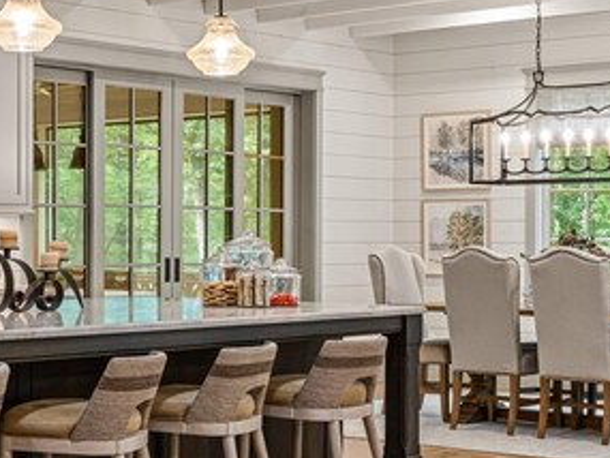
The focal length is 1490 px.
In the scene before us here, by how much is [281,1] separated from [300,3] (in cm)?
27

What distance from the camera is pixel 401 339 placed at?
20.1 ft

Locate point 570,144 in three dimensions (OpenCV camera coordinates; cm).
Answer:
(154, -49, 888)

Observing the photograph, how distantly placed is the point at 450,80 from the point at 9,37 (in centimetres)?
624

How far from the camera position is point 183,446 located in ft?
18.6

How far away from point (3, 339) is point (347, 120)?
6.73 meters

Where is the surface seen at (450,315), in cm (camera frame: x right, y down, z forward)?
(83, 50, 868)

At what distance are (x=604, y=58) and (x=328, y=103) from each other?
1.91m

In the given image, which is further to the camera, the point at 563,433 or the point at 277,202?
the point at 277,202

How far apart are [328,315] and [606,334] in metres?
2.85

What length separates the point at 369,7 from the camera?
31.6ft

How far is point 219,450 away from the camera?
5.84 meters

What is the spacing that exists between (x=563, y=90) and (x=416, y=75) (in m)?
1.15

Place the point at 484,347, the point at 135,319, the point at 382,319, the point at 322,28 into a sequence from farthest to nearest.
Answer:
the point at 322,28
the point at 484,347
the point at 382,319
the point at 135,319

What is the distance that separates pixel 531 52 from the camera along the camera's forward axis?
10769 mm

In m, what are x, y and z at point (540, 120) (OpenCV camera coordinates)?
(1.48, -0.68, 9.65)

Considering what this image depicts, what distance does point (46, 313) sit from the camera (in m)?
5.28

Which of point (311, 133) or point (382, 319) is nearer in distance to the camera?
point (382, 319)

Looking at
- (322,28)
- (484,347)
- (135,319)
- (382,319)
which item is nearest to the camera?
(135,319)

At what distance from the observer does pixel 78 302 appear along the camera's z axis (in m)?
5.90

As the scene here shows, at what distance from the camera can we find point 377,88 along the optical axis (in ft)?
36.9

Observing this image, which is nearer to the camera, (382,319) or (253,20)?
(382,319)

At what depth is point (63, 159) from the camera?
876cm
